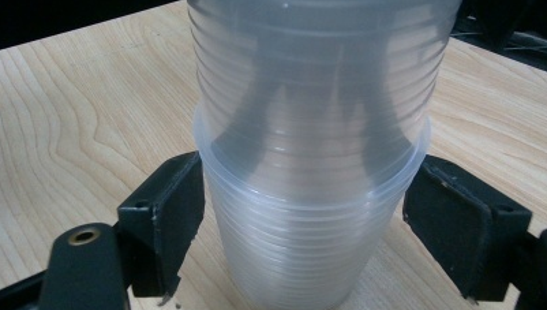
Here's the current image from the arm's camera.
- closer to camera: the spot at pixel (386, 309) or the spot at pixel (539, 249)?
- The spot at pixel (539, 249).
- I'd like to know the distance between the spot at pixel (183, 217) and the spot at pixel (510, 227). (Unit: mm) Roughly is fine.
- Around 79 mm.
- How do the spot at pixel (336, 305) and the spot at pixel (510, 227) compare, which is closer to the camera?
- The spot at pixel (510, 227).
- From the camera, how far is the spot at pixel (479, 109) (mm)? Roughly is fine.
- Around 241 mm.
- Measure the spot at pixel (336, 305) to the spot at pixel (539, 249), straight line. (Unit: mm) Roughly is fine.
- Around 95 mm.
- Tell me the distance from the camera to the spot at pixel (183, 217). (Unit: mm) Roughly is fine.
- Around 81 mm.
